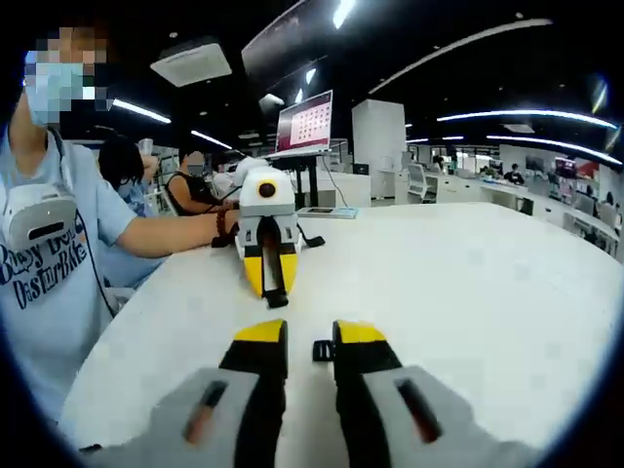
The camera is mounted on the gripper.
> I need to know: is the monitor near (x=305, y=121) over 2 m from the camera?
No.
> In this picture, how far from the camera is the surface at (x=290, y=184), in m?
Approx. 0.266 m.
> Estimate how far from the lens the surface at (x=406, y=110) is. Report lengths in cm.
Approx. 429.6 cm.
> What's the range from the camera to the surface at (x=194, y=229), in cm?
Approx. 33.7 cm.
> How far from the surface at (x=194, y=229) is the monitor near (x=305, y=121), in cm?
Approx. 60.1 cm.
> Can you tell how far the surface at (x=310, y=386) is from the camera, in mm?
Approx. 108 mm.
